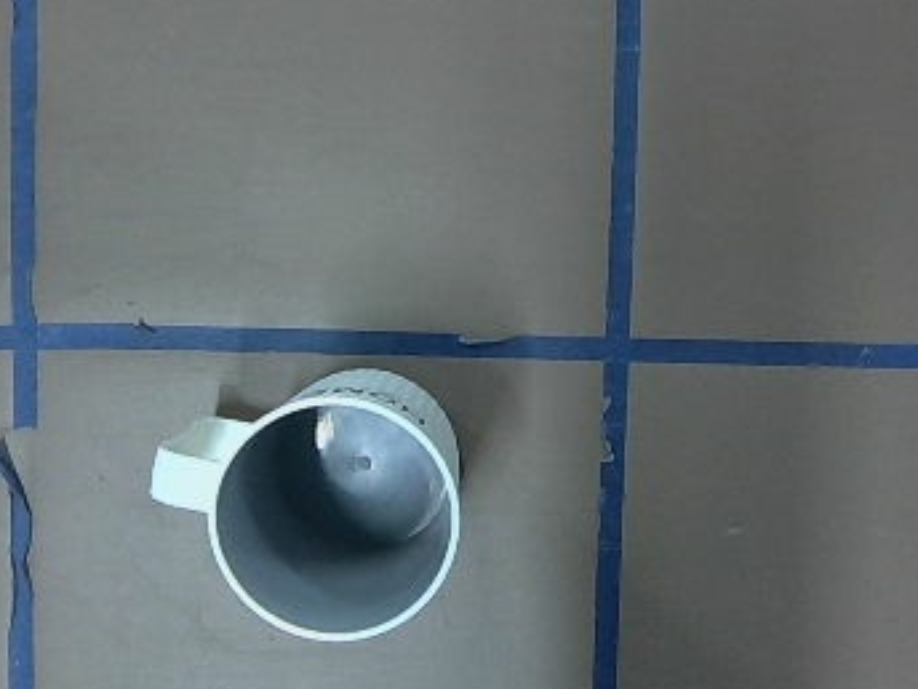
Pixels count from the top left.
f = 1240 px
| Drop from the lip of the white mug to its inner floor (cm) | 9.0cm |
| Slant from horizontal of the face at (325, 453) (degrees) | 2 degrees |
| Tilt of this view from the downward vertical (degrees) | 6 degrees |
